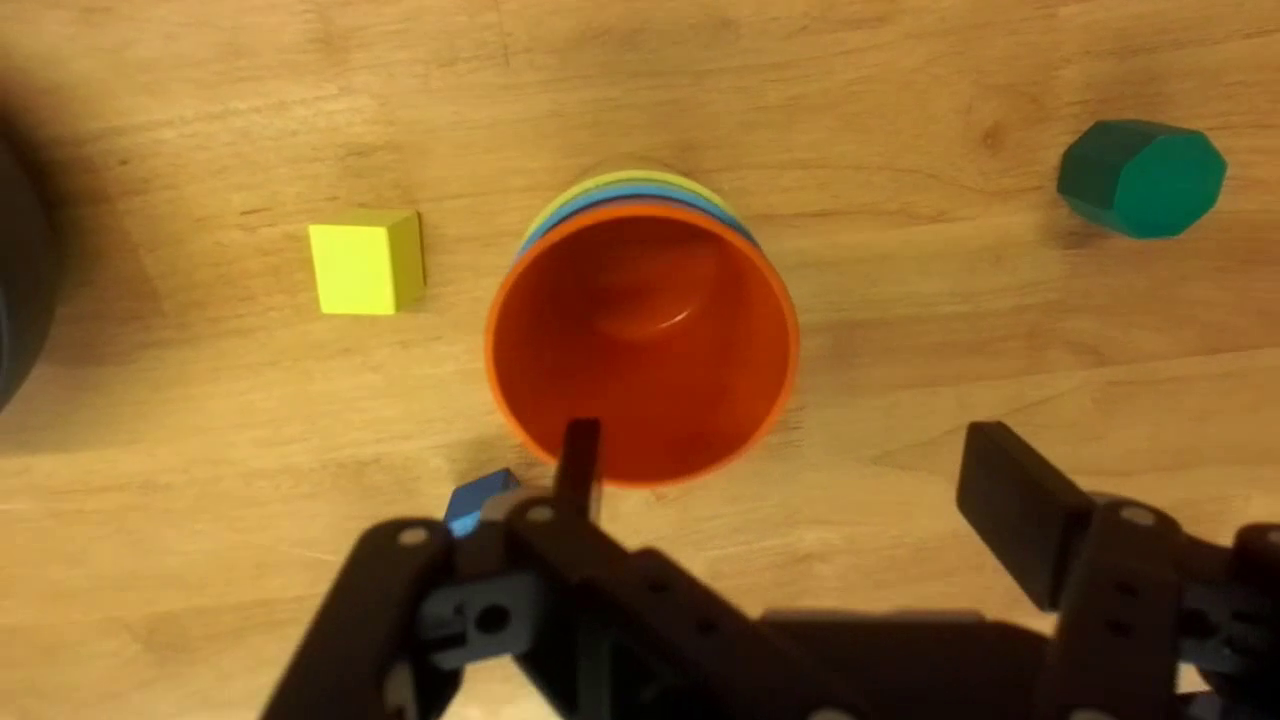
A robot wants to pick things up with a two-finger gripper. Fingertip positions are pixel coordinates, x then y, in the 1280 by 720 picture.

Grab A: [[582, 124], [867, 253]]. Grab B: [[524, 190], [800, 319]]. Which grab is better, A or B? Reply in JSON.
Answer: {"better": "B", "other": "slips"}

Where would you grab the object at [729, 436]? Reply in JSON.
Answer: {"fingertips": [[522, 194], [800, 318]]}

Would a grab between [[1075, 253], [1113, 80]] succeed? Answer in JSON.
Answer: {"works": true}

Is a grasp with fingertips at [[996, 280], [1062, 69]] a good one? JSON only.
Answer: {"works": false, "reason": "slips"}

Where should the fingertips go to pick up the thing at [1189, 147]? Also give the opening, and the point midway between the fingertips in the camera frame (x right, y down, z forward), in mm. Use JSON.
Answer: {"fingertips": [[1077, 245], [1162, 90]], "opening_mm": 61, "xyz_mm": [184, -75, 284]}

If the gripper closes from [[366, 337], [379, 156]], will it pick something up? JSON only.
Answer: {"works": true}

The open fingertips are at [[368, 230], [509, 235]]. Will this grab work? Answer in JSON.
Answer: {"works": false, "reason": "finger_hits_object"}

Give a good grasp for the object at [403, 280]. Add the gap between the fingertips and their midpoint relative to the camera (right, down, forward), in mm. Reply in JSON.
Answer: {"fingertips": [[306, 248], [447, 256]], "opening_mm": 54, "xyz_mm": [-104, -44, 288]}

